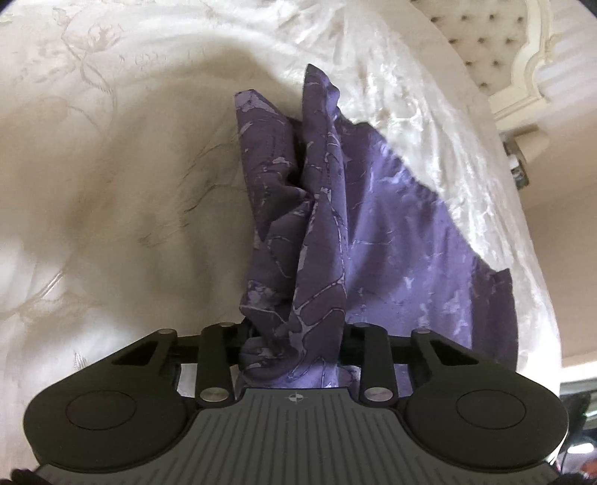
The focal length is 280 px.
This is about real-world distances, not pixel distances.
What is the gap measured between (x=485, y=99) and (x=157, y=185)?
168.2 centimetres

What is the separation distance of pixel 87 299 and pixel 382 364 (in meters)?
0.146

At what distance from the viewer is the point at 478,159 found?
0.667 metres

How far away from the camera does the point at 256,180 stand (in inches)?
6.01

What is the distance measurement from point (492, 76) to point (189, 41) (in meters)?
1.719

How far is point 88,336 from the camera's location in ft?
0.380

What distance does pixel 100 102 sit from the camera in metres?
0.141

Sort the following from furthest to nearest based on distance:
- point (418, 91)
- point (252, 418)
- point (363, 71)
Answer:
point (418, 91), point (363, 71), point (252, 418)

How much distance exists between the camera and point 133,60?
15.8 centimetres

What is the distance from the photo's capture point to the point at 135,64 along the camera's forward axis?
159 millimetres

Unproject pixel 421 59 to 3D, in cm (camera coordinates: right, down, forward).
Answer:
(40.0, -60.0, 66.5)

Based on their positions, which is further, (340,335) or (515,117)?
(515,117)

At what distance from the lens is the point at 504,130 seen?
4.307 feet

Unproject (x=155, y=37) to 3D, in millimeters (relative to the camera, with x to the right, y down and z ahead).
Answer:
(-123, -189, 172)

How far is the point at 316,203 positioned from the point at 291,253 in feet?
0.090

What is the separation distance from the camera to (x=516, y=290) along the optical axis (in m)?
0.539

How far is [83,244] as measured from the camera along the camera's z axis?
12.5cm

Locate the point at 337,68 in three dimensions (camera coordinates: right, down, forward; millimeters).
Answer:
(60, -253, 329)

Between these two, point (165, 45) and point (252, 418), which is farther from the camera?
point (165, 45)

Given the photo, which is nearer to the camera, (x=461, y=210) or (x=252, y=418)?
(x=252, y=418)

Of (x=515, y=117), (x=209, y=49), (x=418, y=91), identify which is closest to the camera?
(x=209, y=49)

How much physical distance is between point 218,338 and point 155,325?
7.2cm
